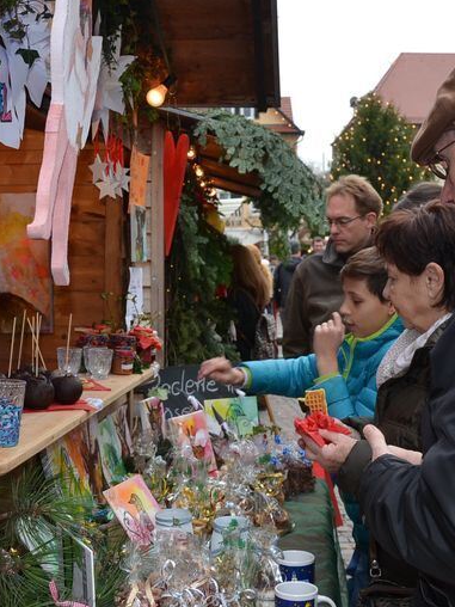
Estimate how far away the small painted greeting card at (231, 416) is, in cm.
448.0
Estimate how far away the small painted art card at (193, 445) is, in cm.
397.9
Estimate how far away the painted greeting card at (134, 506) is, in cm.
287.2
